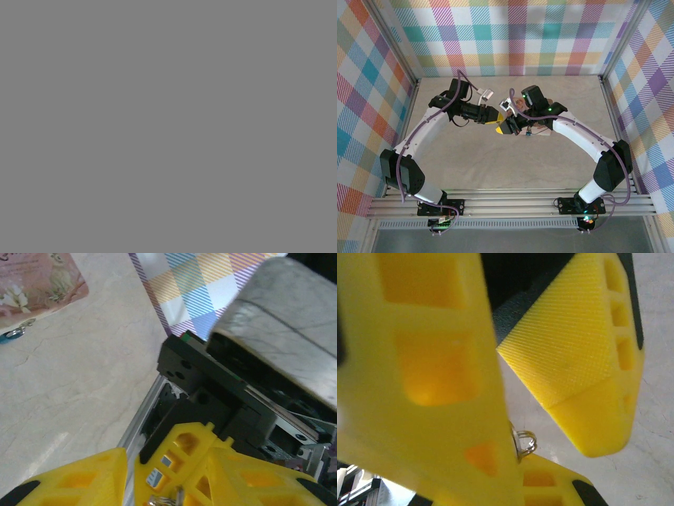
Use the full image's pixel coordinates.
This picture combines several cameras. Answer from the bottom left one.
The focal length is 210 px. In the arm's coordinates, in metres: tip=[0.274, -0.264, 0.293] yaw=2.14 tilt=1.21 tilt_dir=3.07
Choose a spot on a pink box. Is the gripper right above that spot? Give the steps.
Pink box: at (37, 284)
Spot straight below the gripper: (150, 459)
Offset right in the image ≈ -0.009 m
Offset up in the image ≈ 0.206 m
Image right, in the arm's axes = (cos(yaw), sin(yaw)) = (cos(2.14), sin(2.14)) = (-0.539, 0.842)
Image up, in the arm's axes = (-sin(yaw), cos(yaw)) = (-0.842, -0.539)
Move = offset right × image right + offset up × image up = -0.009 × (-0.539, 0.842) + 0.206 × (-0.842, -0.539) = (-0.169, -0.119) m
Goal = tip + move = (0.274, -0.264) + (-0.169, -0.119) = (0.105, -0.383) m
Distance to move = √((-0.169)² + (-0.119)²) = 0.207 m
Lined up (within 0.02 m)? 0.207 ≥ 0.02, so no
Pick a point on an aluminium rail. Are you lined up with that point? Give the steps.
Aluminium rail: at (139, 421)
Spot straight below the gripper: (150, 459)
Offset right in the image ≈ 0.315 m (measured parallel to the ground, though from here the point appears left of the landing spot)
Offset up in the image ≈ 0.101 m
Image right, in the arm's axes = (cos(yaw), sin(yaw)) = (cos(2.14), sin(2.14)) = (-0.539, 0.842)
Image up, in the arm's axes = (-sin(yaw), cos(yaw)) = (-0.842, -0.539)
Move = offset right × image right + offset up × image up = 0.315 × (-0.539, 0.842) + 0.101 × (-0.842, -0.539) = (-0.255, 0.211) m
Goal = tip + move = (0.274, -0.264) + (-0.255, 0.211) = (0.019, -0.053) m
Distance to move = √((-0.255)² + 0.211²) = 0.331 m
Lined up (within 0.02 m)? 0.331 ≥ 0.02, so no
